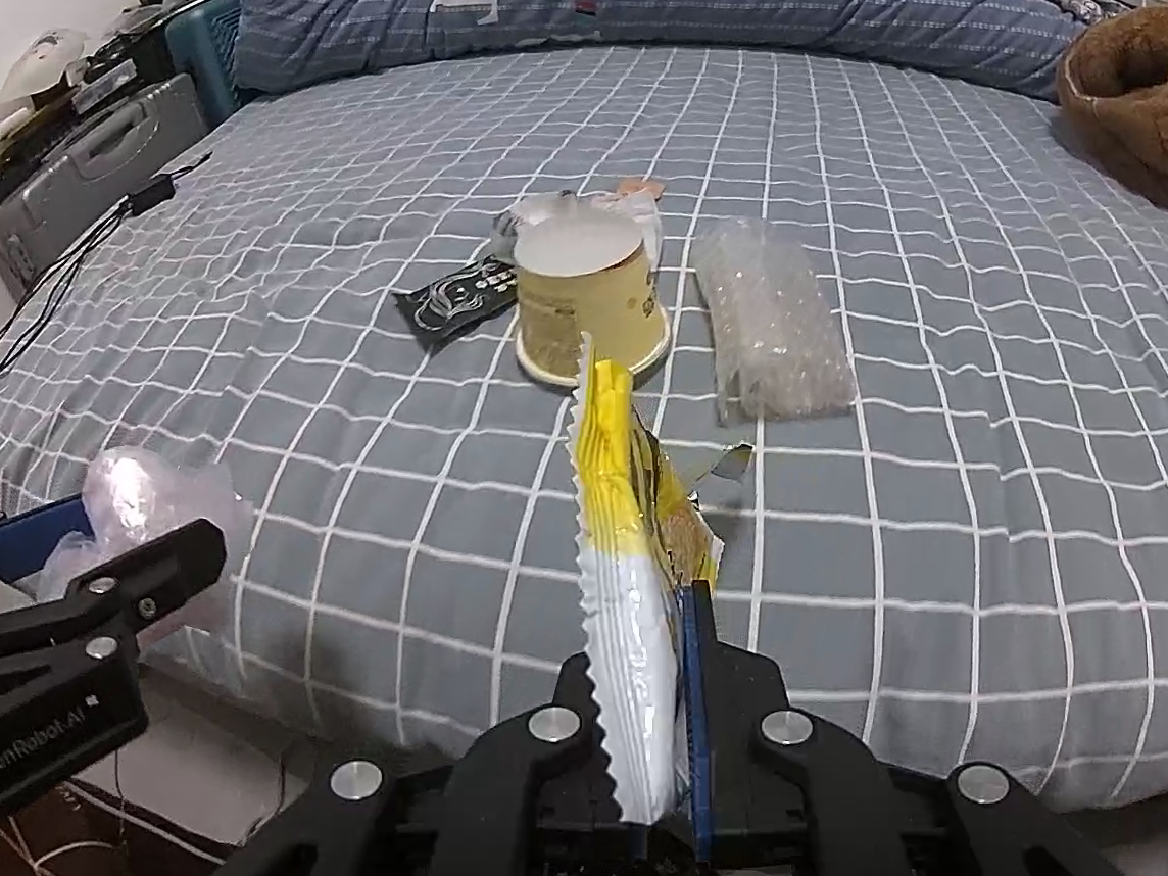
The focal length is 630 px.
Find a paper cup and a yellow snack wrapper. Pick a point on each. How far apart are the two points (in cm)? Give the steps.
Paper cup: at (583, 270), depth ~ 28.0 cm
Yellow snack wrapper: at (645, 537), depth ~ 8.9 cm
Difference in the image plane ~ 10.2 cm
Depth difference = 28.0 - 8.9 = 19.1 cm
Straight-line distance = sqrt(difference in the image plane**2 + depth difference**2) = sqrt(10.2**2 + 19.1**2) = 21.7 cm
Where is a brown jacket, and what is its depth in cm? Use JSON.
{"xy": [1127, 103], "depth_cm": 47.9}
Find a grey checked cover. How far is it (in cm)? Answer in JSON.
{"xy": [1127, 527], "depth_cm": 25.7}
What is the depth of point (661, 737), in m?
0.073
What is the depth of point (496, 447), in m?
0.295
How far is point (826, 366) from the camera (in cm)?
29.5
